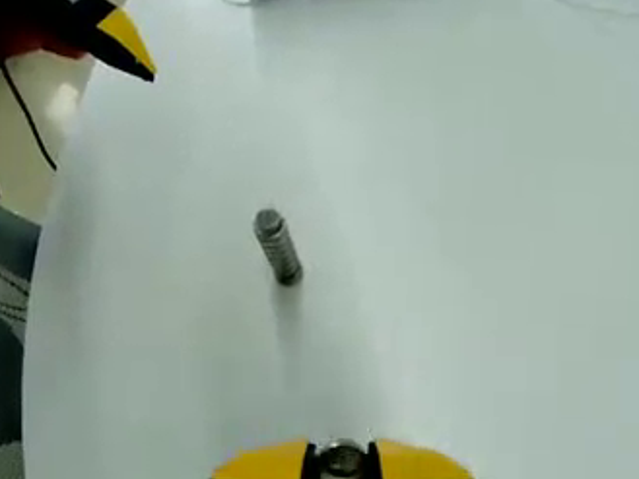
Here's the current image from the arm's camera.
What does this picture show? A small silver, ridged cylindrical part sits on a white tabletop, with a yellow and black gripper at the bottom edge and a black and yellow pointed object at the upper left.
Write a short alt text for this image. A small ridged metal cylinder on a white table, seen from above a yellow and black gripper.
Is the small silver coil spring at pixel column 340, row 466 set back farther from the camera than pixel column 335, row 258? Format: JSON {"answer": false}
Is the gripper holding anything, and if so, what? It doesn't appear to be holding anything.
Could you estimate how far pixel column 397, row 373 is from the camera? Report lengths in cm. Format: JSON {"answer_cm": 19.7}
